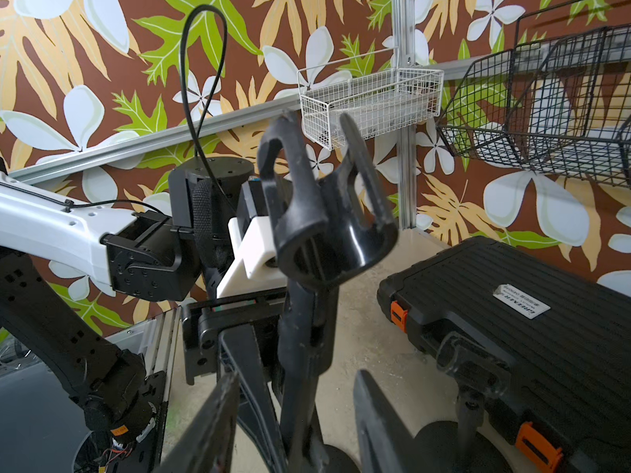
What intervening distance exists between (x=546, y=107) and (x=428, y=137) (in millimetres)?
278

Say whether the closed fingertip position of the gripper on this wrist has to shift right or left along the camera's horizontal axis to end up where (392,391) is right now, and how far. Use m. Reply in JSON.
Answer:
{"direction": "right", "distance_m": 0.128}

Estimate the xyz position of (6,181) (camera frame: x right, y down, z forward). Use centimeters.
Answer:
(-32.0, -5.3, 24.6)

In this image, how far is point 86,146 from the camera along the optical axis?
500 mm

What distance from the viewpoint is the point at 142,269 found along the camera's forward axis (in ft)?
0.763

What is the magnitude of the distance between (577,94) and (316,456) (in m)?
0.552

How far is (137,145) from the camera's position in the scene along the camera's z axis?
0.516m

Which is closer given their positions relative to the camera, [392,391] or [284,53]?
[392,391]

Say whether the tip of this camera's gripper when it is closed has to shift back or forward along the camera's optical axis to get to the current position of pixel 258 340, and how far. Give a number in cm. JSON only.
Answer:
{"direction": "forward", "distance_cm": 8.0}

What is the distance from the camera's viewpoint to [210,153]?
1.961 feet

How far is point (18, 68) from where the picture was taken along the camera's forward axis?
1.388 feet

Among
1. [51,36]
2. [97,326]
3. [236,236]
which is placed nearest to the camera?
[236,236]

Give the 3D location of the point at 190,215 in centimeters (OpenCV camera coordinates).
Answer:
(-11.1, -1.8, 22.6)

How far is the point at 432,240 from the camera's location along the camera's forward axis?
0.778 meters

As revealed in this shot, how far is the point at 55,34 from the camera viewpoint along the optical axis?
426 millimetres

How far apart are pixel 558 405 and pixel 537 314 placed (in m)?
0.137

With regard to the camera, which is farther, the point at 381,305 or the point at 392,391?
the point at 381,305

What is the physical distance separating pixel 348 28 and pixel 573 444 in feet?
2.421

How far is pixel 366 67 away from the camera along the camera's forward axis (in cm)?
66.3

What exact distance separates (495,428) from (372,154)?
0.605 m

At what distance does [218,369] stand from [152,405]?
419mm

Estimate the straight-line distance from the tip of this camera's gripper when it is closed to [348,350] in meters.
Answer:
0.449

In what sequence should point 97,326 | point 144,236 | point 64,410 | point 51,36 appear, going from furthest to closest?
point 97,326 → point 64,410 → point 51,36 → point 144,236

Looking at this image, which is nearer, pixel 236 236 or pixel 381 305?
pixel 236 236

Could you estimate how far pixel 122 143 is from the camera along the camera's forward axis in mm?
505

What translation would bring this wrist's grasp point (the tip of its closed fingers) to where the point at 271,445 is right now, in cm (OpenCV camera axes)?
(-1.5, 4.9, 4.0)

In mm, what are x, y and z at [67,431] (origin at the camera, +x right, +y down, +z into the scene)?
(-463, 339, 454)
